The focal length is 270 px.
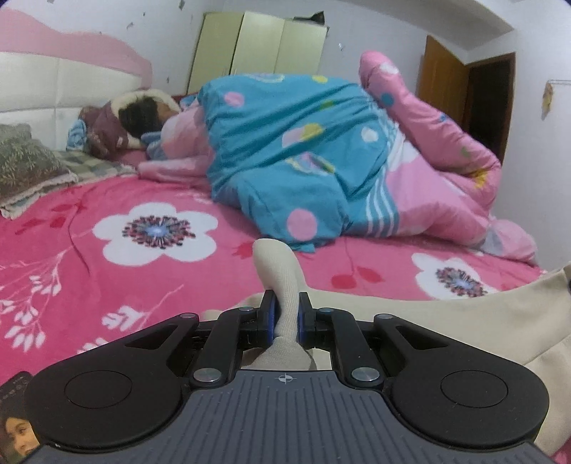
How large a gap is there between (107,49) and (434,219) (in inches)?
57.73

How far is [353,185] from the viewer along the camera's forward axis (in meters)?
0.612

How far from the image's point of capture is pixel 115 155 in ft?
2.594

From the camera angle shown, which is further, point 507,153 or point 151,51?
point 507,153

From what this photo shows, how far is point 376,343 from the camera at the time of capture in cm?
8.8

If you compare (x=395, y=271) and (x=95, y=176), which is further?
(x=95, y=176)

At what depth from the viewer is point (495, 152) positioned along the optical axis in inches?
70.92

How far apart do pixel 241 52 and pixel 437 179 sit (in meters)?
1.910

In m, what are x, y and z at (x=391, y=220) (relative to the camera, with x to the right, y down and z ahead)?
(0.241, -0.034, 0.580)

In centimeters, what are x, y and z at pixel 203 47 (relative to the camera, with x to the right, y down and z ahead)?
(-71.2, -160.7, 179.5)

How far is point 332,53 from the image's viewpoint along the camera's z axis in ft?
6.739

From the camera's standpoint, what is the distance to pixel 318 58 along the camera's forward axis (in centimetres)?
190.0

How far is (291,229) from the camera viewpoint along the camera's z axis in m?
0.503

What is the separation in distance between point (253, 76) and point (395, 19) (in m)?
2.363

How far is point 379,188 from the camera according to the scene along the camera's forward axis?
0.631 meters

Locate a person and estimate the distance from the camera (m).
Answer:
[143,114], 0.844 m

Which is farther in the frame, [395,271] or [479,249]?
[479,249]

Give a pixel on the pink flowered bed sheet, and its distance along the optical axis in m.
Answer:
(107, 265), 0.317 m

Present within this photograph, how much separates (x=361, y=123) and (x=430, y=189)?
0.306 metres
